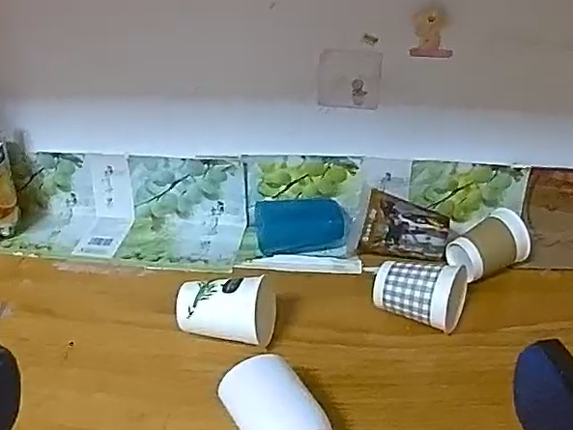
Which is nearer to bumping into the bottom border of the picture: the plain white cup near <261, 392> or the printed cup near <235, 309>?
the plain white cup

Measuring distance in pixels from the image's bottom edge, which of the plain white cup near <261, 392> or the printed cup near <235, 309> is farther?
the printed cup

